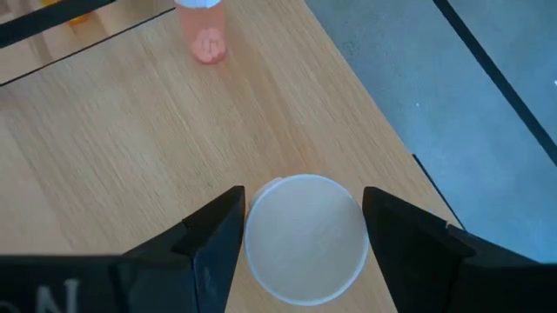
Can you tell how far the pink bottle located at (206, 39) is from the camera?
Estimated at 15.8 centimetres.

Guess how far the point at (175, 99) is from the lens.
It's roughly 16.8 centimetres from the lens.

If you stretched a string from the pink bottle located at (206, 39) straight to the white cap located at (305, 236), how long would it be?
Looks like 12.2 centimetres.

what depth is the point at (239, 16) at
It's about 18.4 centimetres away.

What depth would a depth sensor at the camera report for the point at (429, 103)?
Depth: 124.2 centimetres.

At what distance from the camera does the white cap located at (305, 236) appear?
Close to 9.6 centimetres.

